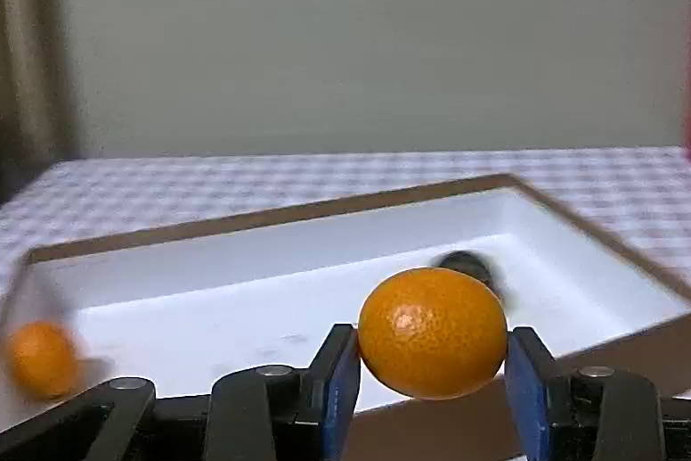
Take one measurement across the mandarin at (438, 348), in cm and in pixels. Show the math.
Real size: about 3.1 cm
Edge pixels: (409, 269), (457, 397)
Size in the image = sqrt((457 - 409)^2 + (397 - 269)^2) = 137 px
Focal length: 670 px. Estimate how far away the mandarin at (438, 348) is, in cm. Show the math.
Distance from the camera = focal length * real size / size in the image = 670 * 3.1 / 137 = 15.2 cm
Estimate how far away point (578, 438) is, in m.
0.10
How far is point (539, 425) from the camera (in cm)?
10.3
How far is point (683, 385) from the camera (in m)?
0.29
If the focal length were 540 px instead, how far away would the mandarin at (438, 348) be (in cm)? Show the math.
Distance from the camera = focal length * real size / size in the image = 540 * 3.1 / 137 = 12.2 cm
